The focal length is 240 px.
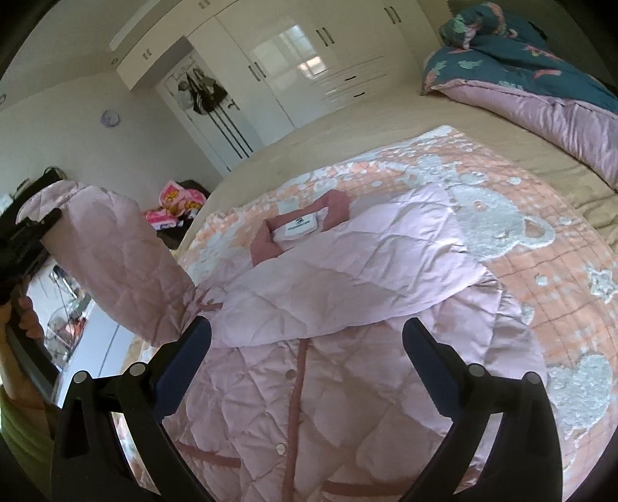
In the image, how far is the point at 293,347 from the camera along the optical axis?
0.976 feet

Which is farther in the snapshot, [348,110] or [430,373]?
[348,110]

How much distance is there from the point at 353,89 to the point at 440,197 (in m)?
2.373

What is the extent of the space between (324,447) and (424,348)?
183mm

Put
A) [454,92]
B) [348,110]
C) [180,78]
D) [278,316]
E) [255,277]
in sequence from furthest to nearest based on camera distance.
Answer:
[180,78], [348,110], [454,92], [255,277], [278,316]

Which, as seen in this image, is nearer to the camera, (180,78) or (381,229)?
(381,229)

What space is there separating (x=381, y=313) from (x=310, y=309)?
88 millimetres

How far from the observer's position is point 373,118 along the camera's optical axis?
930 mm

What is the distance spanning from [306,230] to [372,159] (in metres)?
0.302

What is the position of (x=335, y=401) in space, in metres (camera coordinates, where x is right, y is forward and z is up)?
(0.030, 0.215, -0.155)

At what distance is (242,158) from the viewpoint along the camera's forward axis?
3.091 meters

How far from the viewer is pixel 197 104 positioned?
2.441 m

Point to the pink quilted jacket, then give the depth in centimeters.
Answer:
(347, 347), 25.9 centimeters

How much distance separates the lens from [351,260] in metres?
0.303

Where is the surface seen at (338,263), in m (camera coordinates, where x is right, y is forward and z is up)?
(0.041, 0.309, -0.012)

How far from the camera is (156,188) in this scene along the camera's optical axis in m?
2.069

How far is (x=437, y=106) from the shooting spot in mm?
720

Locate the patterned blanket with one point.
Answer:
[541,270]

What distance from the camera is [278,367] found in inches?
11.19
